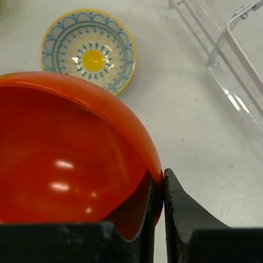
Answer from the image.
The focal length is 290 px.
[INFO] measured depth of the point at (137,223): 3.1 inches
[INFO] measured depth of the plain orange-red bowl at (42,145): 7.3 inches
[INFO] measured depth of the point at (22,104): 6.4 inches
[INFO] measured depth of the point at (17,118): 6.6 inches
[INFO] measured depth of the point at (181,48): 16.7 inches
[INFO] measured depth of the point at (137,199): 3.9 inches
